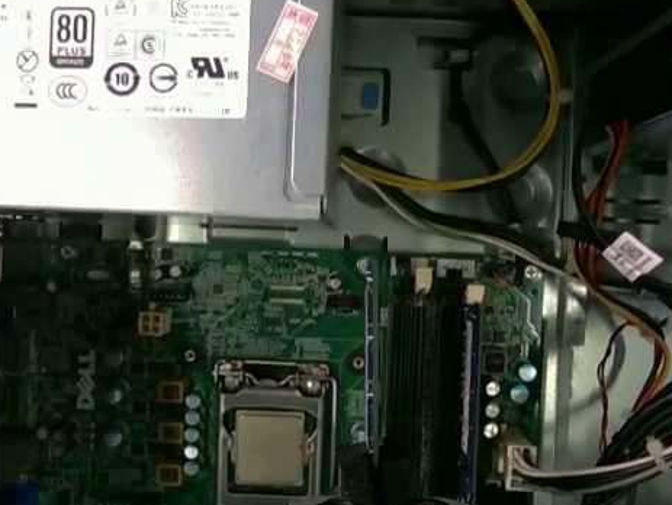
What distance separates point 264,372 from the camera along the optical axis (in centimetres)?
25.3

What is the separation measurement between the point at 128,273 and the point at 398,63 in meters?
0.154

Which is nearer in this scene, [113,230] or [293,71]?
[293,71]

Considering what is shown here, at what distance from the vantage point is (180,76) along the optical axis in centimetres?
11.2

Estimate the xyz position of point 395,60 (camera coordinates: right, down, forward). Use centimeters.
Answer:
(2.7, -8.8, 26.1)

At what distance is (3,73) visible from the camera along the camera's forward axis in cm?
11.3

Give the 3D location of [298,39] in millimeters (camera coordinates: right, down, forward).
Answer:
(-7, -41, 111)

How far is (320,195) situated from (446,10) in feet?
0.589

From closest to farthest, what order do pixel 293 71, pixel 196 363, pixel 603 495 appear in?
pixel 293 71, pixel 603 495, pixel 196 363

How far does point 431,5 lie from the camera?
0.247 metres

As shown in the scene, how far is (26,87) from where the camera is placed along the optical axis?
0.371 ft

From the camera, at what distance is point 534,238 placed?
0.256 metres

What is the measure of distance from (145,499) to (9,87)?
0.666 ft

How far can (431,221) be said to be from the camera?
0.817 feet

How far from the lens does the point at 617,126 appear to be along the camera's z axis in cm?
21.2

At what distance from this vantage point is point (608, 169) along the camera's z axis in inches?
8.42

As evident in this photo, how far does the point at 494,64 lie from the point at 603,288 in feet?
0.361

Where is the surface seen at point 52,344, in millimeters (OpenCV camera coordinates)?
(-126, 41, 256)

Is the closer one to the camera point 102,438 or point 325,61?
point 325,61

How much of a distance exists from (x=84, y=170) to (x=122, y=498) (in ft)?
0.642

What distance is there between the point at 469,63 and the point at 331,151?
0.533 feet

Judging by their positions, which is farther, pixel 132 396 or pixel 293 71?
pixel 132 396

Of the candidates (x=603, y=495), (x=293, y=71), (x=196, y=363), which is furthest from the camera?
(x=196, y=363)
